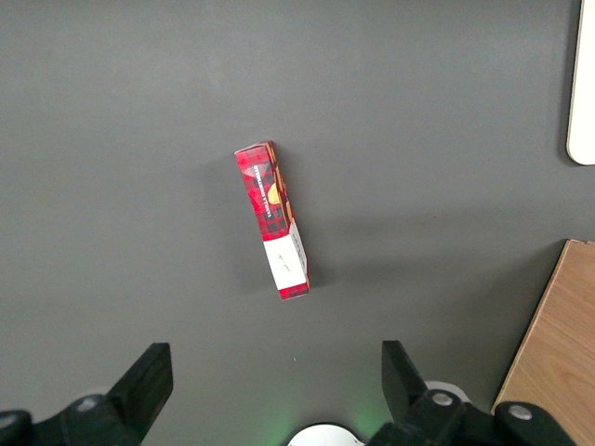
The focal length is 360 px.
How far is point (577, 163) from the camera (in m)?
0.56
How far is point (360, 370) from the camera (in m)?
0.66
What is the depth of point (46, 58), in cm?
51.3
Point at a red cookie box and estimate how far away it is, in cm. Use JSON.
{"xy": [272, 219], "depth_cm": 47.9}
